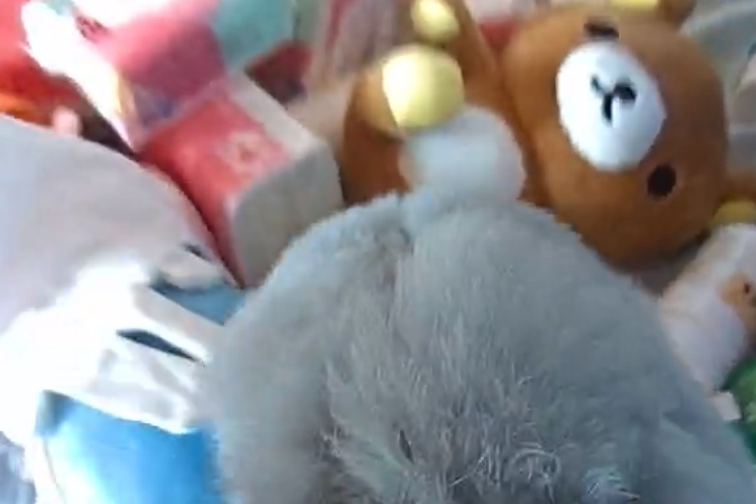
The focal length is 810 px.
1. Would you mind estimating how wide the white muzzle is (centimetres)?
4.7
2. the depth at the white-capped bottle (centimetres)?
29.4
3. Give me the depth of the blue plush toy. (Unit: centimetres)
20.7
